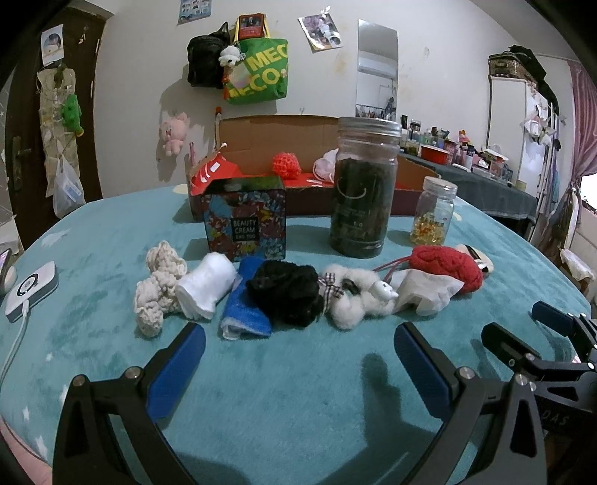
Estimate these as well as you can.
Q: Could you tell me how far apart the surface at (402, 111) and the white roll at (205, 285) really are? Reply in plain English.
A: Roughly 1.611 meters in a straight line.
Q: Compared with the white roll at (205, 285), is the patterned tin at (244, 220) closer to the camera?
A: no
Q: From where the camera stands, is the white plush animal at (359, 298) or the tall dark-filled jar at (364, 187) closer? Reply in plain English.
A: The white plush animal, I think.
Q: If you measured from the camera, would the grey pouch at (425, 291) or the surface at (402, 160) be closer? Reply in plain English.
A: The grey pouch at (425, 291), I think.
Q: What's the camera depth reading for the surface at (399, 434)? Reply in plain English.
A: About 0.076 meters.
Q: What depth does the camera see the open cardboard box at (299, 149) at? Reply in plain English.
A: 0.470 meters, roughly.
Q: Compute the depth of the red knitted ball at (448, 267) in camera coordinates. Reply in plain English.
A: Roughly 0.159 meters.
